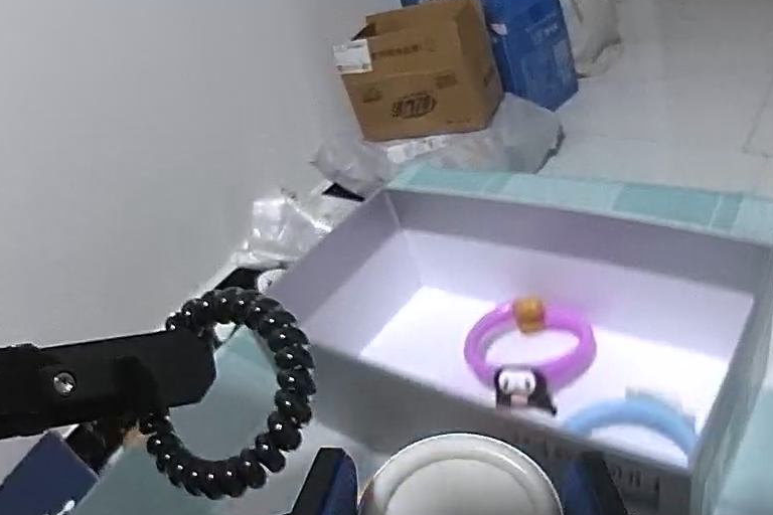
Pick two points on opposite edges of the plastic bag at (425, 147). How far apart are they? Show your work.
Physical span ≈ 50.1 cm
Endpoints: (315, 165), (562, 127)
Apparent span = √((562 − 315)² + (165 − 127)²) = 250 px
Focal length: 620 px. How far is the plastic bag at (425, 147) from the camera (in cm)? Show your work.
Distance from the camera = focal length × physical span ÷ apparent span = 620 × 50.1 ÷ 250 = 124.2 cm
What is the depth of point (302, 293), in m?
0.26
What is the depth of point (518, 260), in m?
0.27
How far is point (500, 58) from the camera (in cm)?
123.1
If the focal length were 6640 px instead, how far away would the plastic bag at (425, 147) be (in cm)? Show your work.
Distance from the camera = focal length × physical span ÷ apparent span = 6640 × 50.1 ÷ 250 = 1330.7 cm
